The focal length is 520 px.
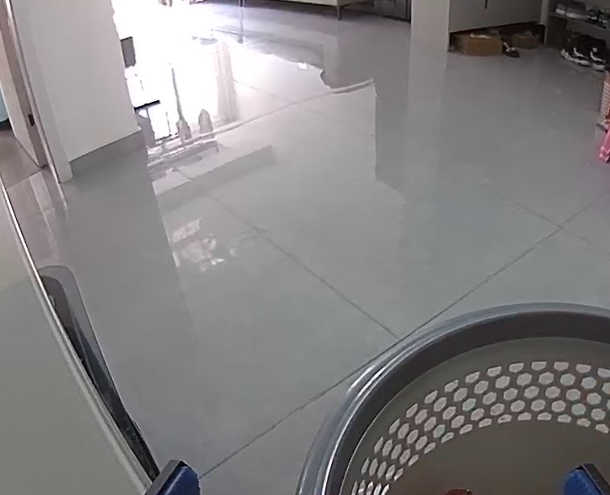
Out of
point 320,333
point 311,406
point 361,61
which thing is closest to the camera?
point 311,406

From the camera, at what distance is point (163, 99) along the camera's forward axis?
2.916 metres

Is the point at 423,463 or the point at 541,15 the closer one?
the point at 423,463

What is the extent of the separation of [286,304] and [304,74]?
78.79 inches

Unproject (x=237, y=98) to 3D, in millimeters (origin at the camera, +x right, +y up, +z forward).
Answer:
(-387, 825, 2770)

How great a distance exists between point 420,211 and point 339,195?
29.4cm

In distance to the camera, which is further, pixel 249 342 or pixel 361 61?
pixel 361 61

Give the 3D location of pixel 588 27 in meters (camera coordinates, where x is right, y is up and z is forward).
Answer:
(2.018, 1.752, 3.212)

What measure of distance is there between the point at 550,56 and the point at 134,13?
174.83 inches

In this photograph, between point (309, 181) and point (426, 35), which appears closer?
point (309, 181)

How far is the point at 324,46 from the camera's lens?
350.4 cm

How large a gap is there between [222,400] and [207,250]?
0.600 metres

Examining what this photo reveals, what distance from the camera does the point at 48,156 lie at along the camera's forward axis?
2.162m

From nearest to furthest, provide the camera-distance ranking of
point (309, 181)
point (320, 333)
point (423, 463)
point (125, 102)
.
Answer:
point (423, 463), point (320, 333), point (309, 181), point (125, 102)

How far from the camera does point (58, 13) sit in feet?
6.084

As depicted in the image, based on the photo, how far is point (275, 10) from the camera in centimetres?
490.9

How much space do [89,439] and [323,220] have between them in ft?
4.960

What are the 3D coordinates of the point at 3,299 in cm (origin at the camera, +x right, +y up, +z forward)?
(-19.6, -2.5, 29.2)

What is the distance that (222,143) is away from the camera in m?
2.285

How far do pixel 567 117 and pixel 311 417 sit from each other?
2060mm

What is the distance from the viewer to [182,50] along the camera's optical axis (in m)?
3.896

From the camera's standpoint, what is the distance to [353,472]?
22.4 centimetres

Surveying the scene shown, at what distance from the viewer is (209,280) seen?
1.511m
